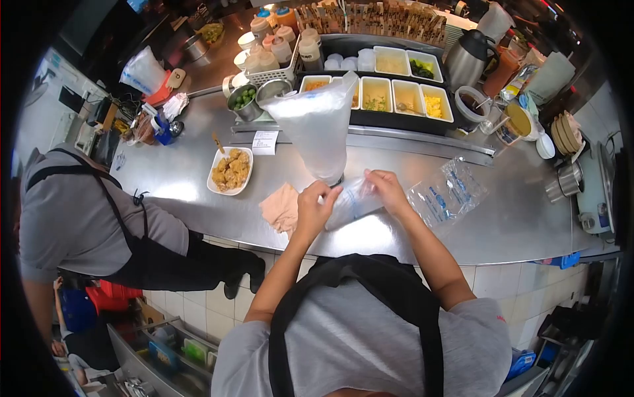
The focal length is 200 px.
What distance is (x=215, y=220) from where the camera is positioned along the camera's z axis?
1.926 ft

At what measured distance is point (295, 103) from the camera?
254 millimetres

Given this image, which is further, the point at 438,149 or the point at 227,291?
the point at 227,291

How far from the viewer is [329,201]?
0.381 metres

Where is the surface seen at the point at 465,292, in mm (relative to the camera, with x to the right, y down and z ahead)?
(274, 177, 280)

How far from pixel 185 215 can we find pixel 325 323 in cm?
62.1

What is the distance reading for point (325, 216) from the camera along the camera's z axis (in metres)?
0.382

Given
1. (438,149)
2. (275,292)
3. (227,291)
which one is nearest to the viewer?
(275,292)

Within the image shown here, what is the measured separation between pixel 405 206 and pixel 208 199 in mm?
591

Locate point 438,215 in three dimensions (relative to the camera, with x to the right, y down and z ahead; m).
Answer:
(0.319, 0.044, 0.480)

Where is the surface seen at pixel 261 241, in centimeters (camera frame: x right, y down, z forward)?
(-16.5, 11.9, 54.9)

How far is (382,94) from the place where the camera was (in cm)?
57.2

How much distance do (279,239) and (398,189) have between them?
1.095ft

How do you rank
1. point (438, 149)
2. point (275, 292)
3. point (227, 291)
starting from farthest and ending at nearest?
point (227, 291), point (438, 149), point (275, 292)

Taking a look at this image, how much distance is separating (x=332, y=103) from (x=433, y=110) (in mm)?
446

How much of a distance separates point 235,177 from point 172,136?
48.5 cm

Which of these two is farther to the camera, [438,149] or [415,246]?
[438,149]

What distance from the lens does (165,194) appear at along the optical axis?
0.635m

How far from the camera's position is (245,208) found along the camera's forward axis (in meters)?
0.571

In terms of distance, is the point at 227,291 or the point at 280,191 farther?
the point at 227,291

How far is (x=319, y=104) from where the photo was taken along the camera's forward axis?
25.8 centimetres

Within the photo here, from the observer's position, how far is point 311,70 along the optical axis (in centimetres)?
54.8

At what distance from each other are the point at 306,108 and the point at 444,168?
0.450m
